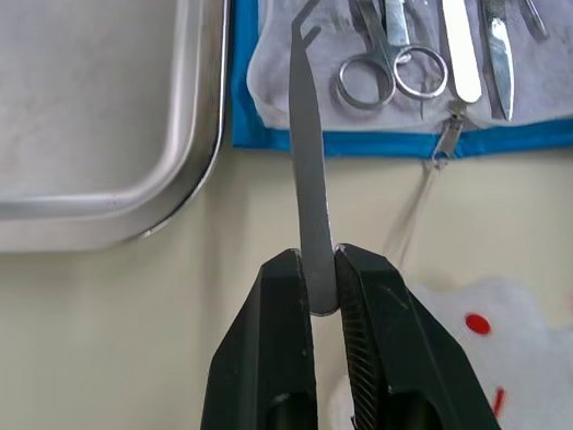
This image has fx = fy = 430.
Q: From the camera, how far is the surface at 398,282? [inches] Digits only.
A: 3.0
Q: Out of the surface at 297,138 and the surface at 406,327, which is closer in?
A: surface at 406,327
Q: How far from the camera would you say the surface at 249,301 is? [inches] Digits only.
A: 3.0
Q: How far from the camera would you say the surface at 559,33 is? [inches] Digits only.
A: 7.5
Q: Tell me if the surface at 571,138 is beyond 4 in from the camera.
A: Yes.
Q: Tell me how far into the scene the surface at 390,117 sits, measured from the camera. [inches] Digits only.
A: 6.9
